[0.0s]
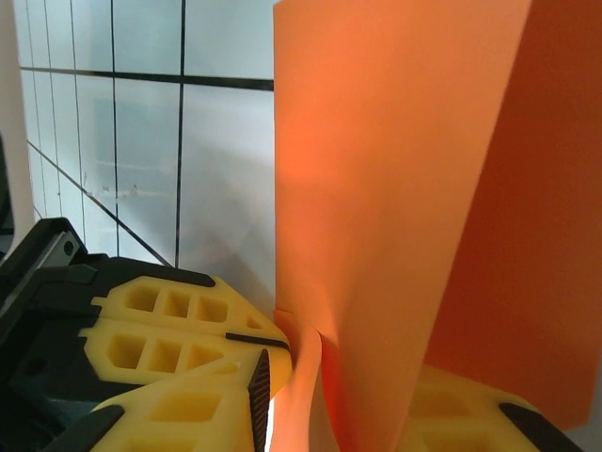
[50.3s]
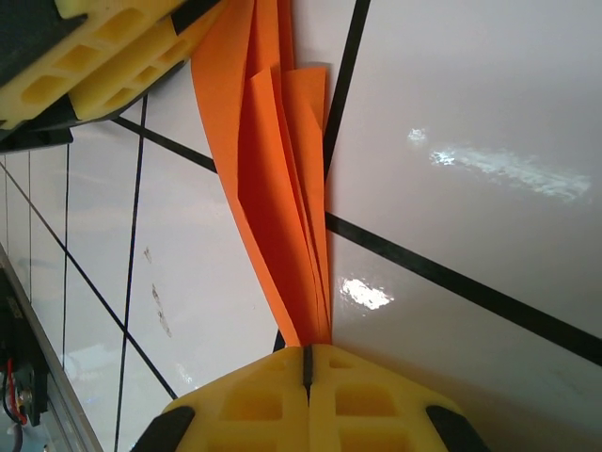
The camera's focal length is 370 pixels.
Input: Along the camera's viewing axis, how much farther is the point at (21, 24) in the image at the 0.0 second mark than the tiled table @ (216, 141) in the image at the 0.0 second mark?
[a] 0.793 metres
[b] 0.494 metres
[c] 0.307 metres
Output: c
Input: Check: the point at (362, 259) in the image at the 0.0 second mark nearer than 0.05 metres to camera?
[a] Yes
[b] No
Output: b
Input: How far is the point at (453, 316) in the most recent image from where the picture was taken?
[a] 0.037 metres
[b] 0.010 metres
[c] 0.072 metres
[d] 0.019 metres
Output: c
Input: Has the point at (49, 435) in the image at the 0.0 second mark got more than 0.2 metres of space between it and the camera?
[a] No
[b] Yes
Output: a
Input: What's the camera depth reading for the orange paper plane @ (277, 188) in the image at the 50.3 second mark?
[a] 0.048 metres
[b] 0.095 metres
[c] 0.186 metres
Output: b
